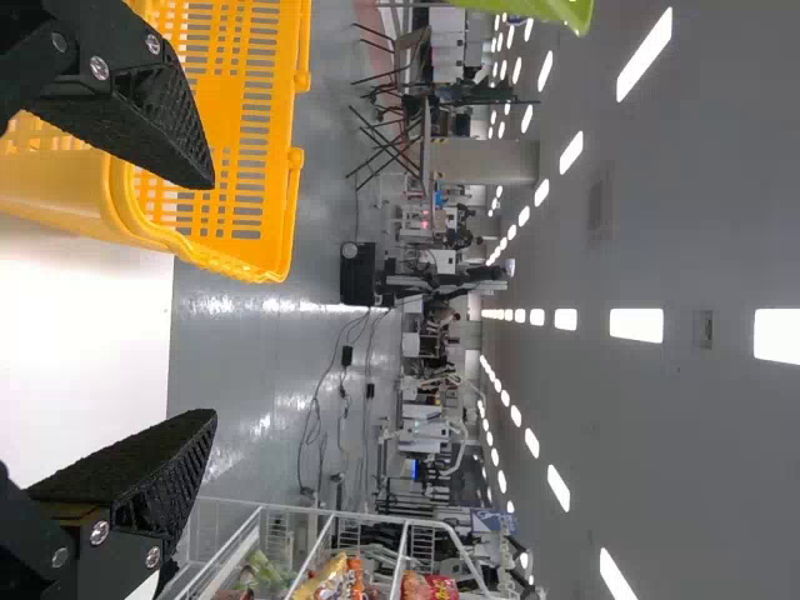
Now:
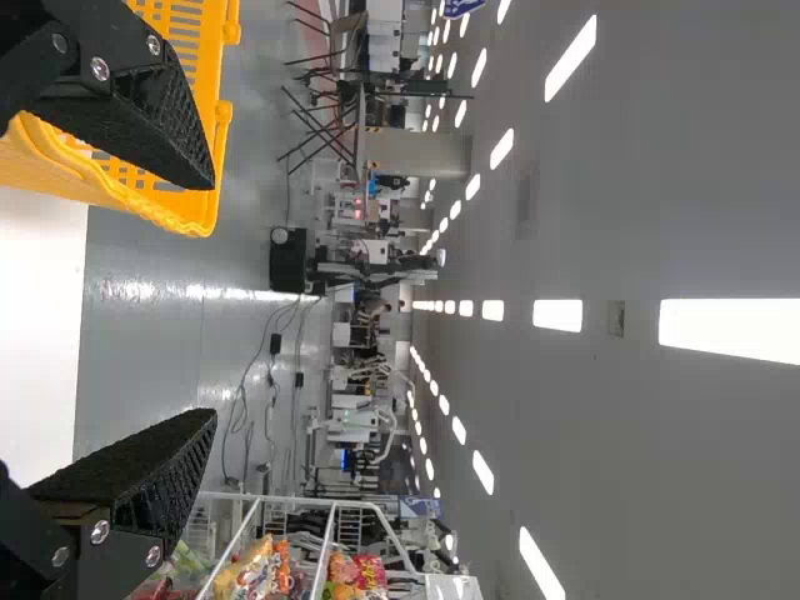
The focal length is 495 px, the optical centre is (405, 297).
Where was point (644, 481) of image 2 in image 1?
[740, 507]
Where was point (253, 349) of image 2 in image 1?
[325, 361]
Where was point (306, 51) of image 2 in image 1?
[372, 70]
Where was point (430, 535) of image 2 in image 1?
[504, 553]
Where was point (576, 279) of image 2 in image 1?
[656, 287]
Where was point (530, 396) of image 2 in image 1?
[608, 410]
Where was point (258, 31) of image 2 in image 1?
[325, 55]
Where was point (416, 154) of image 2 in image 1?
[483, 162]
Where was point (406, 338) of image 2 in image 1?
[476, 347]
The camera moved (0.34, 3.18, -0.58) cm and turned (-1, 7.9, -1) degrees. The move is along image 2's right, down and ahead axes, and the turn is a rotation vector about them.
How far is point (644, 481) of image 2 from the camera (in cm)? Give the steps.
Match in image 1: (740, 507)
Lens distortion: small
Corrected for the turn = (740, 507) rotated by (1, -7.9, 1) degrees = (643, 486)
Shift in y = 486 - 481 = 5 px, too small to triangulate
Estimated depth ≈ 303.6 cm
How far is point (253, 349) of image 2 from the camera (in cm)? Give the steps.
Match in image 1: (325, 361)
Lens distortion: small
Corrected for the turn = (325, 361) rotated by (1, -7.9, 1) degrees = (252, 352)
Shift in y = 352 - 349 = 3 px, too small to triangulate
Estimated depth ≈ 406.4 cm
